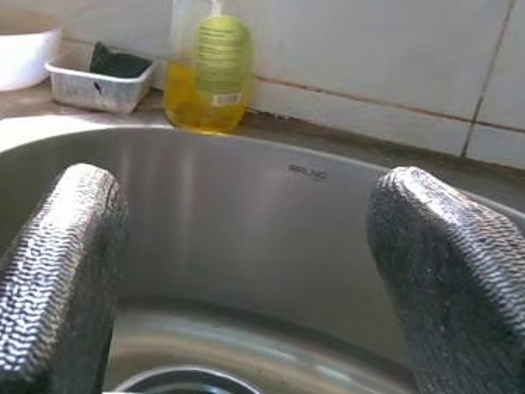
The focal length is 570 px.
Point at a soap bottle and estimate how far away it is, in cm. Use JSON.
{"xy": [214, 9], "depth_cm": 43.9}
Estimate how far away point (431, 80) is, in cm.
46.6
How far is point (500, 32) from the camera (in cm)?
43.9
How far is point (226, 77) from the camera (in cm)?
44.8
